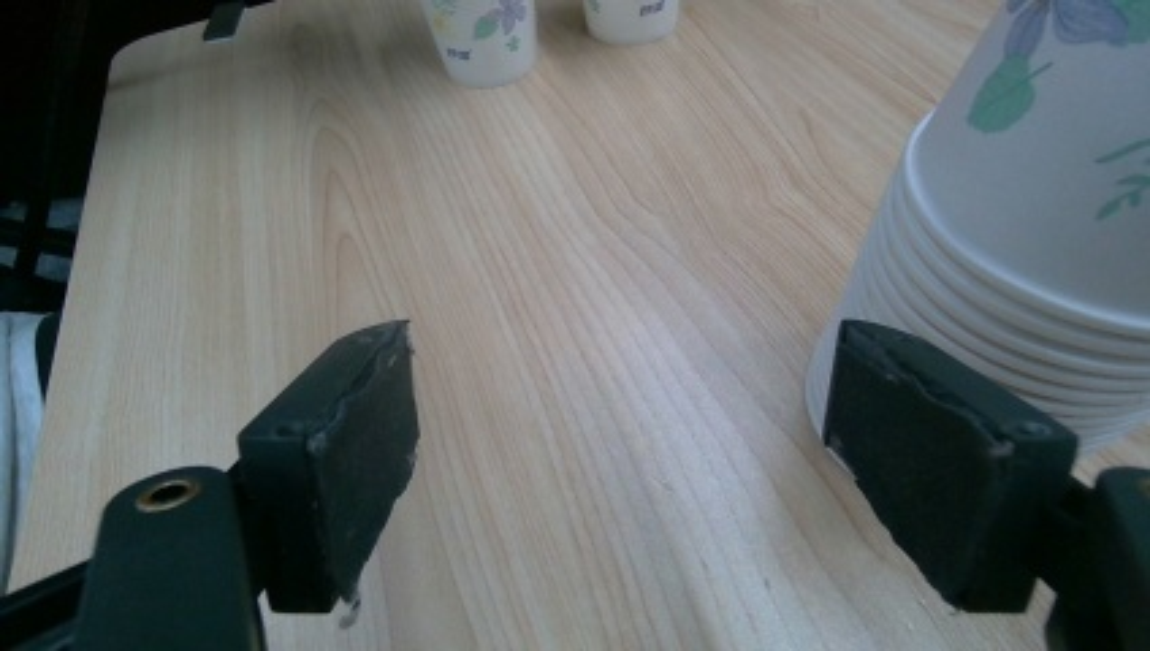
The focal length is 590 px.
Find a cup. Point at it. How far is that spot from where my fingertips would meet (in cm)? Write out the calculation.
Where the fingertips would meet: pixel (620, 359), depth ≈ 11.2 cm
Cup: pixel (481, 28), depth ≈ 29.8 cm
Forward = object depth - fingertip depth = 29.8 - 11.2 = 18.6 cm
Right of the fingertips ≈ -5.6 cm
Down from the fingertips ≈ -15.7 cm
Distance = √(forward² + right² + down²) = √(18.6² + (-5.6)² + (-15.7)²) = 25.0 cm
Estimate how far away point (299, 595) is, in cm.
6.8
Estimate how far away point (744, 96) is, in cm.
29.9
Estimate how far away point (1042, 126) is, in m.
0.092
